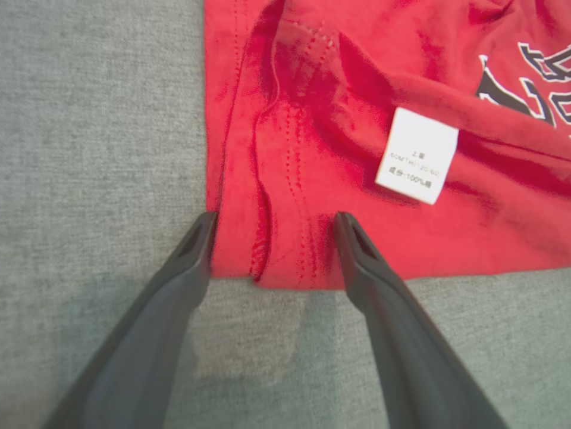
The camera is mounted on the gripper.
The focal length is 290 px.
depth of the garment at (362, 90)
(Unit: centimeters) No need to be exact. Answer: 11 cm
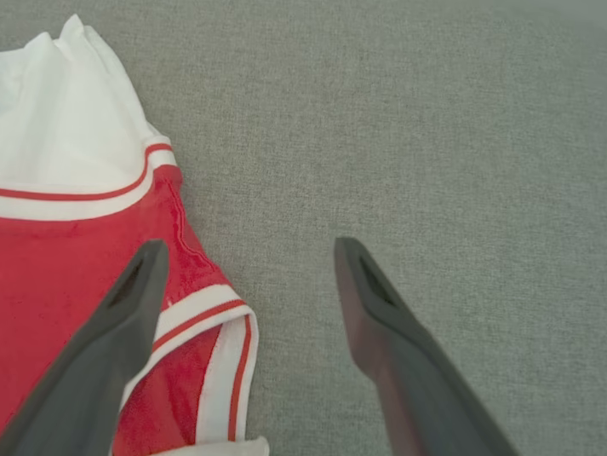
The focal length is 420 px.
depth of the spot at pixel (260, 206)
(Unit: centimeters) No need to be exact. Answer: 22 cm
